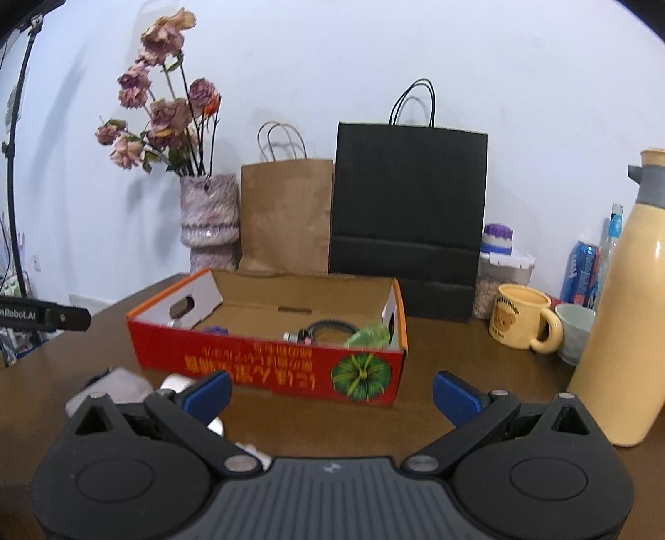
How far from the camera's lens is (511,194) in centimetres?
52.0

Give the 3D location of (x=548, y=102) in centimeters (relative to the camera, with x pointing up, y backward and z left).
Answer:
(40.6, -42.1, -44.0)

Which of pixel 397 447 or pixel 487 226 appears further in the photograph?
pixel 487 226

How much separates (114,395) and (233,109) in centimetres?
63.8

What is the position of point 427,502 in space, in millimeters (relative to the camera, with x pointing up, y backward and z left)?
(-36, -44, -16)

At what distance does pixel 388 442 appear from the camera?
0.26m

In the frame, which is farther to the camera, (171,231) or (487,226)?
(171,231)

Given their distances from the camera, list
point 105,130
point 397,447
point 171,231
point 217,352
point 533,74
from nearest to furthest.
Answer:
point 397,447
point 217,352
point 533,74
point 105,130
point 171,231

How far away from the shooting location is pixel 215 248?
23.87 inches

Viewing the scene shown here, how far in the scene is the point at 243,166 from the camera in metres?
0.60

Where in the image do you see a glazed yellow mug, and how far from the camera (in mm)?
(522, 321), 406 mm

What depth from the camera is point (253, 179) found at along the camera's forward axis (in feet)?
1.95

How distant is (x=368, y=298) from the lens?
1.654 ft

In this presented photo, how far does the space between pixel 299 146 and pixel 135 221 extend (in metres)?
0.55

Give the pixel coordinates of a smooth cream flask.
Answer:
[631,311]

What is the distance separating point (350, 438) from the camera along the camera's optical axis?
0.869ft

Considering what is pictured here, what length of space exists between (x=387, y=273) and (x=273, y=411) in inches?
12.46

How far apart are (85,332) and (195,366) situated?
28.8cm

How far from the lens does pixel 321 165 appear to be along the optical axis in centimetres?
54.6
